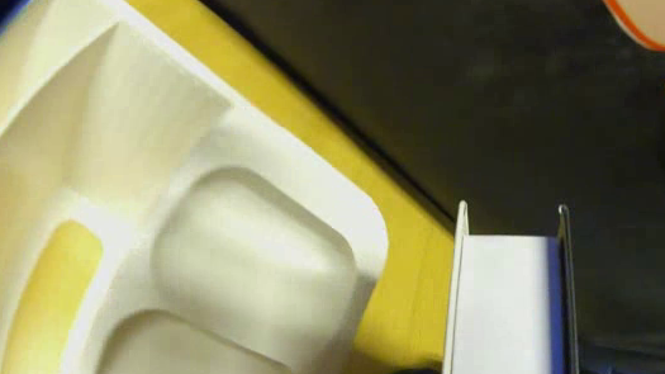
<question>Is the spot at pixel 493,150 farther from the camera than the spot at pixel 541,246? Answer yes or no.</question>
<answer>Yes.</answer>
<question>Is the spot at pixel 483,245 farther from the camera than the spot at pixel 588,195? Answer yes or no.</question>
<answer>No.</answer>
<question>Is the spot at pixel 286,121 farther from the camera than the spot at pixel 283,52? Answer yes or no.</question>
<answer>Yes.</answer>
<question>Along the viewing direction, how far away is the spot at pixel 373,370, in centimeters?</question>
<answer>39.9</answer>
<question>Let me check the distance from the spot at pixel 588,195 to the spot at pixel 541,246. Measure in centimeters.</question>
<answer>29.4</answer>
